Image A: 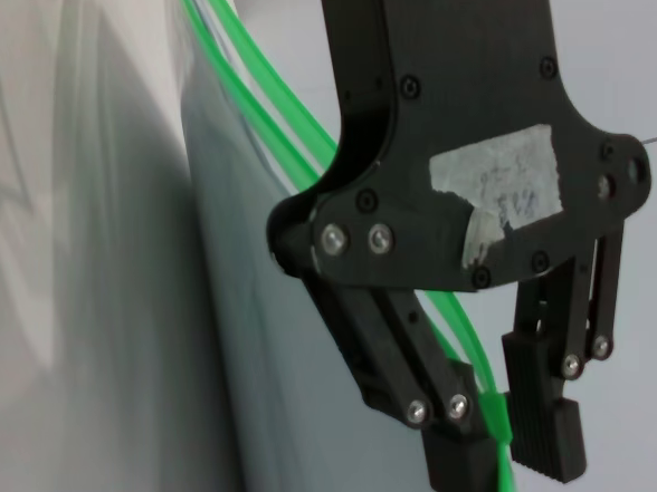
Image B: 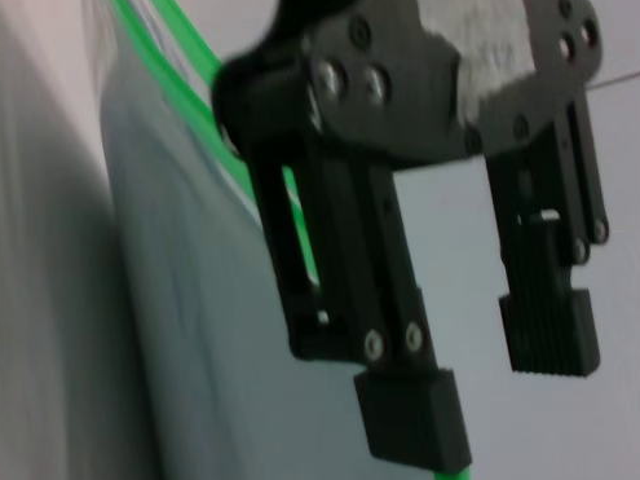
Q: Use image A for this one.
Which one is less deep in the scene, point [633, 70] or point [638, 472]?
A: point [638, 472]
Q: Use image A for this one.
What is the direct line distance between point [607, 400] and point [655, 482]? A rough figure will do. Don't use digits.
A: five centimetres
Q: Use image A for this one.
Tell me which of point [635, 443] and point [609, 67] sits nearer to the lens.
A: point [635, 443]
